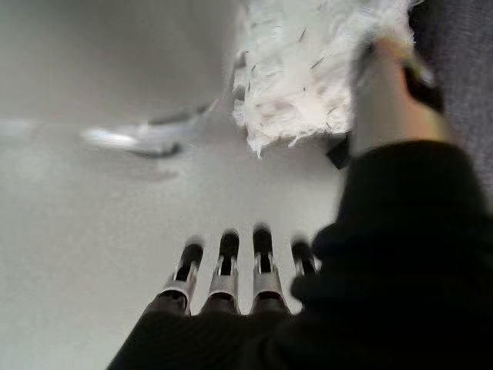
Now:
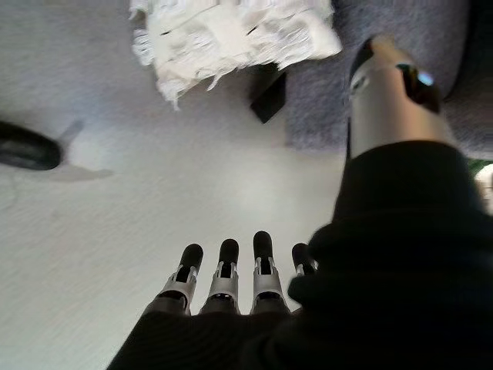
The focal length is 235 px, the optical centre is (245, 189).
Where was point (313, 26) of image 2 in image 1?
hidden
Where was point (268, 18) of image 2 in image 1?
[347, 103]
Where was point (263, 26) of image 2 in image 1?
[343, 107]
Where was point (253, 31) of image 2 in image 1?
[333, 111]
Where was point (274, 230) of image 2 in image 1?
hidden
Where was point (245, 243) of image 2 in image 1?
hidden
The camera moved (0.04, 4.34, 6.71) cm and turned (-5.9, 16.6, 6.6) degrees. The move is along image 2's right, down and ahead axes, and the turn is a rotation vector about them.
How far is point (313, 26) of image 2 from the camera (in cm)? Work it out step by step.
Match in image 1: hidden, so can't triangulate
Depth ≈ 32.2 cm
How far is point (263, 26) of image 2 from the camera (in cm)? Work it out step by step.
Match in image 1: (343, 107)
Lens distortion: small
With the camera's turn undone = (343, 107) rotated by (5.9, -16.6, -6.6) degrees = (261, 79)
Shift in y = 79 − 26 = 53 px
Pixels from centre = 79 − 189 = -110 px
Depth = (focal length × move down − pixels from centre × move ahead) ÷ shift = (235 × 4.34 − (-110) × 6.71) ÷ 53 = (1019.9 − (-738.1)) ÷ 53 = 1758 ÷ 53 = 33.2 cm
